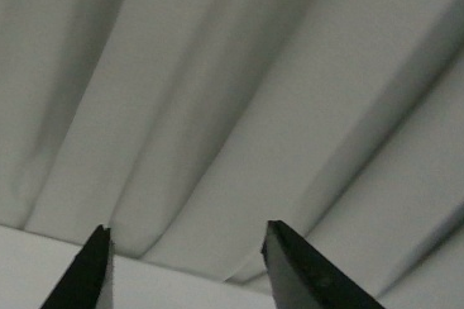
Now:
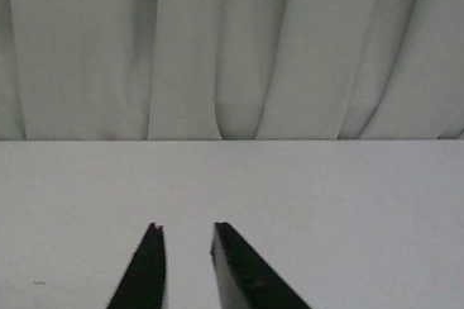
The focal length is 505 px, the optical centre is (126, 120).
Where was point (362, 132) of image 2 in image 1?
[251, 281]
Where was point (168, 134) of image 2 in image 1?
[49, 231]
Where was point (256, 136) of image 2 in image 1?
[142, 258]
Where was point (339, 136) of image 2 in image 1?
[229, 278]
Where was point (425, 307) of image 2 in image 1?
out of view
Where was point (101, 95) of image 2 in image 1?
out of view
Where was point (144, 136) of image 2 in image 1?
[21, 226]
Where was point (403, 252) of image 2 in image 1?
out of view
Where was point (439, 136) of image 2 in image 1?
hidden
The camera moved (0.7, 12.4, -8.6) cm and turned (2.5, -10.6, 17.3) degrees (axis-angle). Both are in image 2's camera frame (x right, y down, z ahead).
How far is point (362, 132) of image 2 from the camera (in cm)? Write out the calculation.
In image 1: (251, 281)
Lens distortion: small
Without the rotation = (251, 281) rotated by (-2.5, 10.6, -17.3) degrees = (409, 255)
Parallax in y = 255 − 132 = 123 px
Pixels from centre = 255 − 120 = 135 px
Depth = (focal length × move down − pixels from centre × move ahead) / parallax = (505 × 12.4 − 135 × (-8.6)) / 123 = (6262 − (-1161)) / 123 = 7423 / 123 = 60.3 cm
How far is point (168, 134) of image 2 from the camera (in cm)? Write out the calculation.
In image 1: (49, 231)
Lens distortion: small
Without the rotation = (49, 231) rotated by (-2.5, 10.6, -17.3) degrees = (181, 257)
Parallax in y = 257 − 134 = 123 px
Pixels from centre = 257 − 120 = 137 px
Depth = (focal length × move down − pixels from centre × move ahead) / parallax = (505 × 12.4 − 137 × (-8.6)) / 123 = (6262 − (-1178.2)) / 123 = 7440.2 / 123 = 60.5 cm
